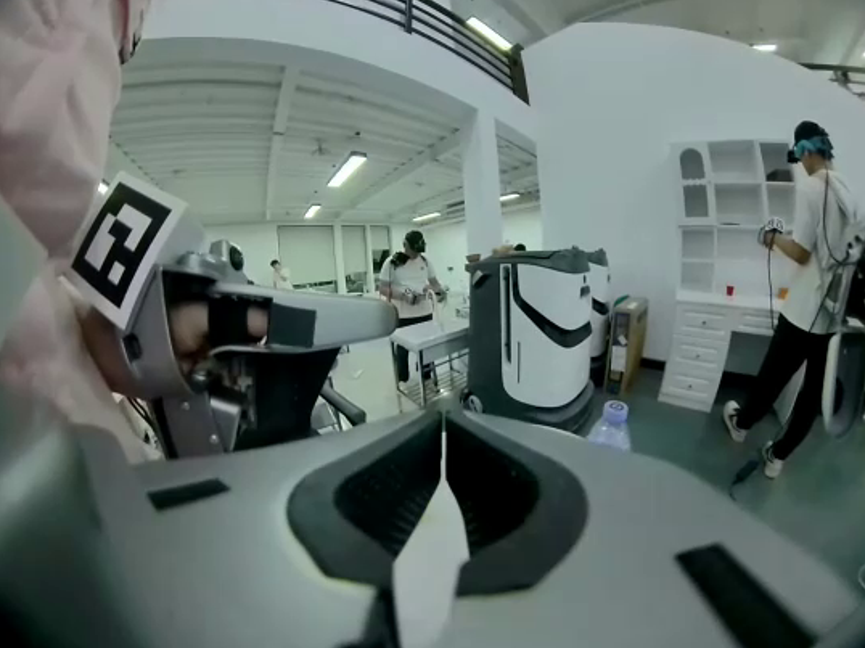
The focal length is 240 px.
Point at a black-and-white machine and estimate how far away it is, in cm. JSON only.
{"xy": [539, 333], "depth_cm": 115.6}
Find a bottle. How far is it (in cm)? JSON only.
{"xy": [610, 426], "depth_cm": 25.2}
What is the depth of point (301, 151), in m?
2.489
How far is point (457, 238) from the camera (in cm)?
630.9
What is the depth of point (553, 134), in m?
2.168
